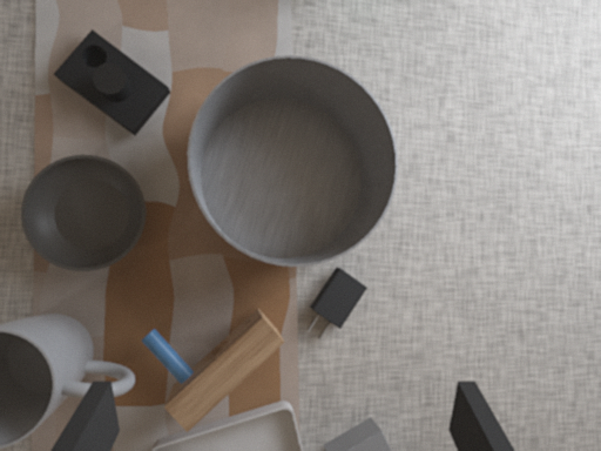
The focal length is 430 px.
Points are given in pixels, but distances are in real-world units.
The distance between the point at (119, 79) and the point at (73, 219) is 119 mm.
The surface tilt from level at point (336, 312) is 0 deg.
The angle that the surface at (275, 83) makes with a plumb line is 2 deg.
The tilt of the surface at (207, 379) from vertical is 89 deg.
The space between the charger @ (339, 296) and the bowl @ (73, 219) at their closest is 155 mm.
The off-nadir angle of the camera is 10 deg.
